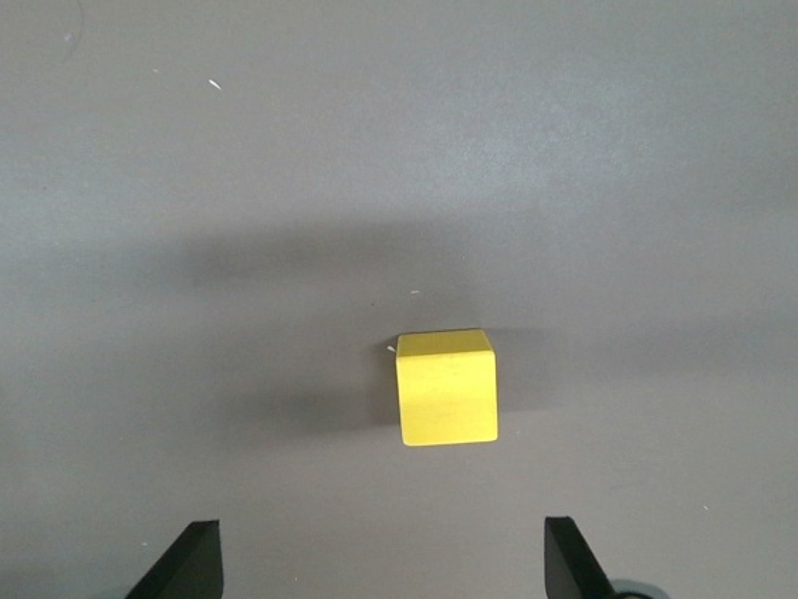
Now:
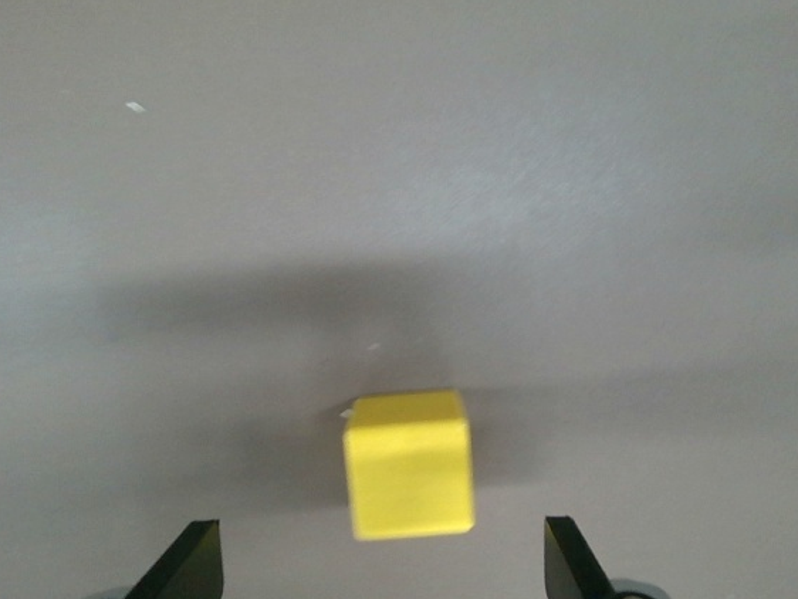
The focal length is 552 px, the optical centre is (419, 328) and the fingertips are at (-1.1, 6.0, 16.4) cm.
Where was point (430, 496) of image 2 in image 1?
[464, 412]
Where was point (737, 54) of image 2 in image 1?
[733, 42]
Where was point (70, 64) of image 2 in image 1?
[159, 47]
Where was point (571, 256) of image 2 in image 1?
[584, 216]
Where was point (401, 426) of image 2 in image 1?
[441, 356]
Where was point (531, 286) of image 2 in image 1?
[549, 242]
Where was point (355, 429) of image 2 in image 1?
[404, 358]
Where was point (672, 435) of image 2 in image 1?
[672, 373]
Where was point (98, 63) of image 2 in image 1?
[183, 46]
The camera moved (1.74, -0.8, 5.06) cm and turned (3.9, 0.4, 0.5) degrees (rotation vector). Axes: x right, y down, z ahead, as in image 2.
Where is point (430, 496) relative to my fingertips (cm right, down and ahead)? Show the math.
Same point in image 1: (464, 412)
Lens distortion: small
Corrected for the turn = (464, 412) rotated by (-3.9, -0.4, -0.5) degrees = (462, 450)
Disparity in y = 450 - 496 = -46 px
Pixels from centre = 450 - 328 = 122 px
Depth = (focal length * move down - pixels from centre * move ahead) / disparity = (552 * (-0.8) - 122 * 5.06) / (-46) = (-441.6 - 617.32) / (-46) = -1058.92 / (-46) = 23.0 cm
Right of the camera = (x - centre x) * depth / focal length = (430 - 419) * 23.0 / 552 = 0.5 cm
Down from the camera = (y - centre y) * depth / focal length = (496 - 328) * 23.0 / 552 = 7.0 cm
Offset = (right, down, depth) - fingertips = (0.5, 7.0, 23.0) - (-1.1, 6.0, 16.4) = (1.6, 1.0, 6.6) cm
Between the fingers? no
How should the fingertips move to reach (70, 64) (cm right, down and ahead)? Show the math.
Same point in image 1: (159, 47)
Lens distortion: small
Corrected for the turn = (159, 47) rotated by (-3.9, -0.4, -0.5) degrees = (160, 94)
Disparity in x = 160 - 70 = 90 px
Pixels from centre = 160 - 419 = -259 px
Depth = (focal length * move right - pixels from centre * move ahead) / disparity = (552 * 1.74 - (-259) * 5.06) / 90 = (960.48 - (-1310.54)) / 90 = 2271.02 / 90 = 25.2 cm
Right of the camera ≈ -16.2 cm
Down from the camera ≈ -12.2 cm
Offset = (right, down, depth) - fingertips = (-16.2, -12.2, 25.2) - (-1.1, 6.0, 16.4) = (-15.1, -18.2, 8.8) cm
Between the fingers? no
